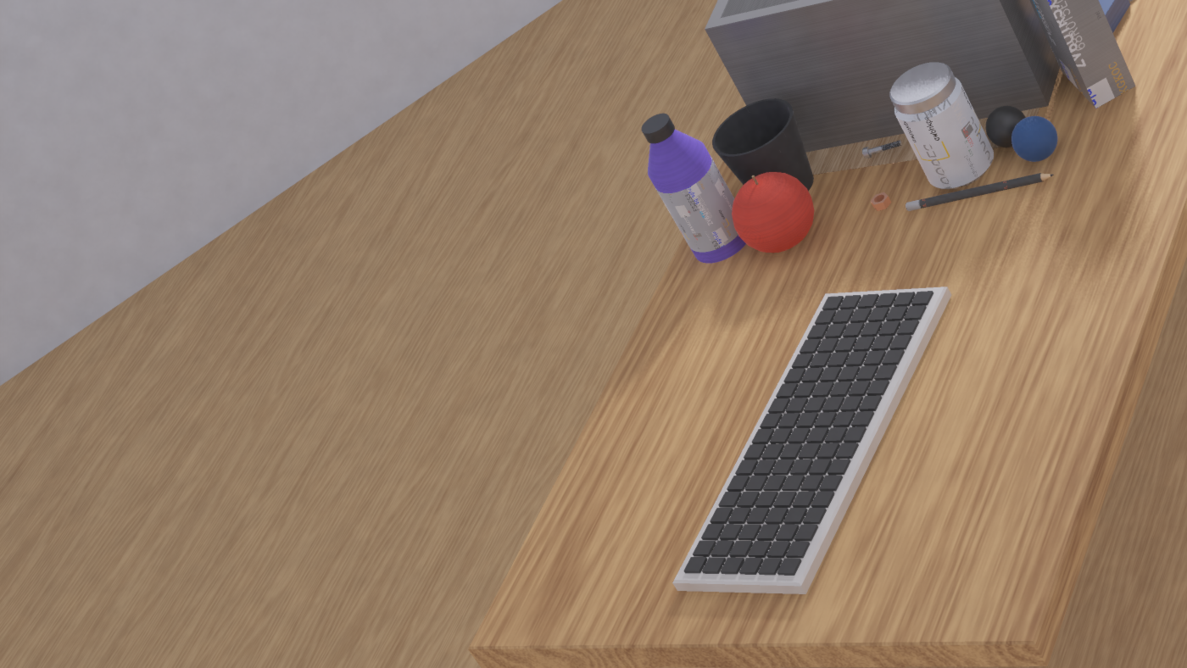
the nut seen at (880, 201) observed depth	2.47 meters
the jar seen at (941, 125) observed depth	2.39 meters
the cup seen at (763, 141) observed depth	2.59 meters
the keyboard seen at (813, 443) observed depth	2.23 meters
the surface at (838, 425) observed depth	2.23 meters
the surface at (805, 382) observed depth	2.30 meters
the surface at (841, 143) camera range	2.59 meters
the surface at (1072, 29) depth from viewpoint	2.39 meters
